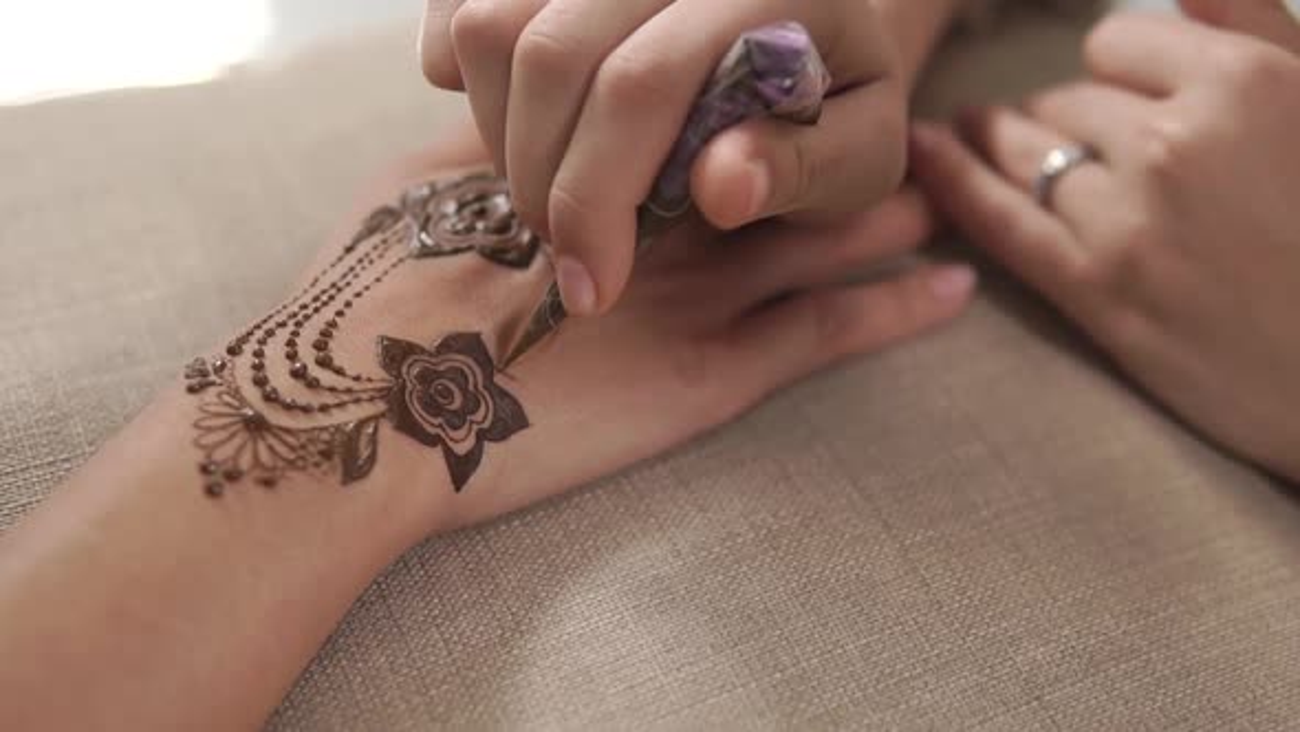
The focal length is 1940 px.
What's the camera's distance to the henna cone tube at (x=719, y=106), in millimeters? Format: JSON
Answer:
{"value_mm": 431}
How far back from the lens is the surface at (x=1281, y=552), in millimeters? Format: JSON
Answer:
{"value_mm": 474}
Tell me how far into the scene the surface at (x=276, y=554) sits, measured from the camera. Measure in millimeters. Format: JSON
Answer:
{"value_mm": 420}
